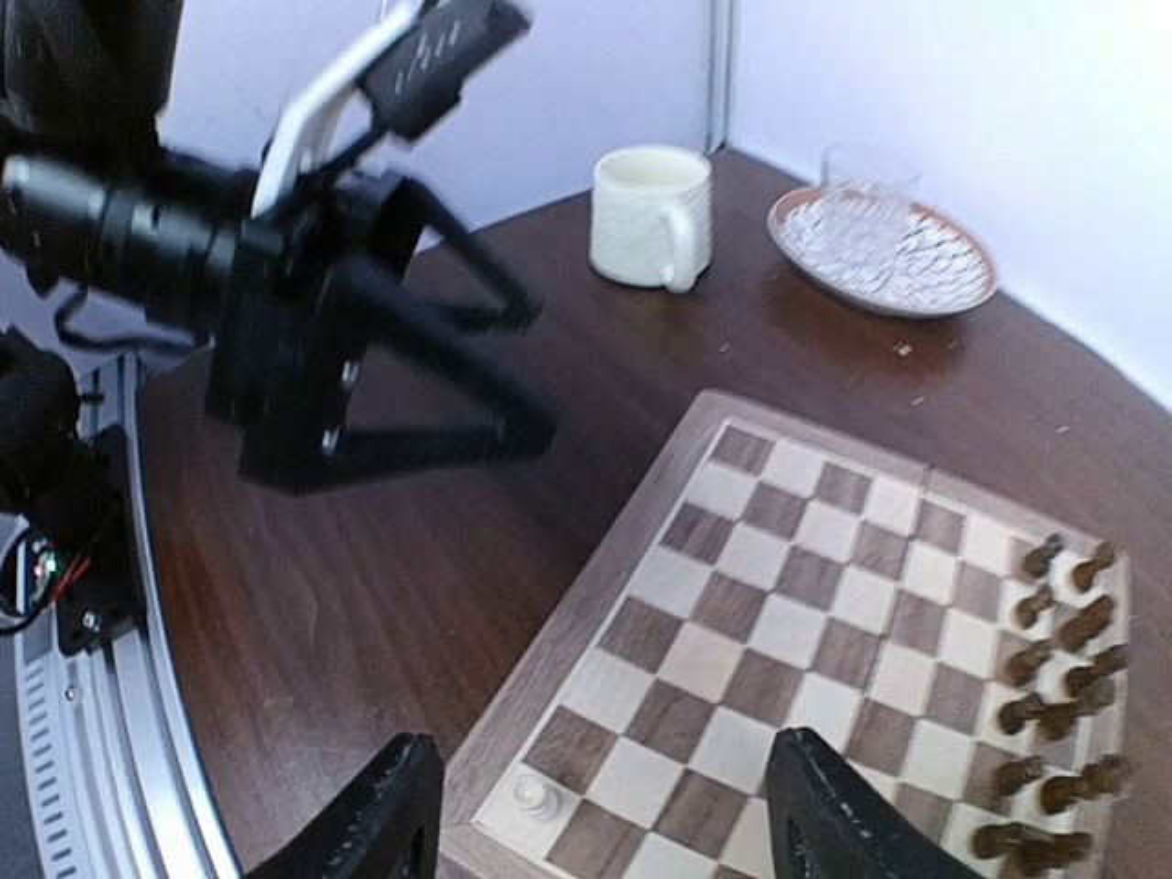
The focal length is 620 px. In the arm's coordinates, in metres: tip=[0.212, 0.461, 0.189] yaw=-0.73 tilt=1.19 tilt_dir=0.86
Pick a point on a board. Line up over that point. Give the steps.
Board: pixel (792, 575)
Where the gripper would land: (623, 855)
Gap right in the picture ≈ 0.083 m
Gap up in the picture ≈ 0.123 m
Picture right, in the arm's axes = (cos(yaw), sin(yaw)) = (cos(-0.73), sin(-0.73)) = (0.745, -0.667)
Picture up, in the arm's axes = (-sin(yaw), cos(yaw)) = (0.667, 0.745)
Move = gap right * picture right + gap up * picture up = 0.083 * (0.745, -0.667) + 0.123 * (0.667, 0.745) = (0.144, 0.036) m
Goal = tip + move = (0.212, 0.461) + (0.144, 0.036) = (0.356, 0.497) m
Distance to move = sqrt(0.144^2 + 0.036^2) = 0.148 m
Lined up already (within 0.02 m)? 0.148 >= 0.02, so no
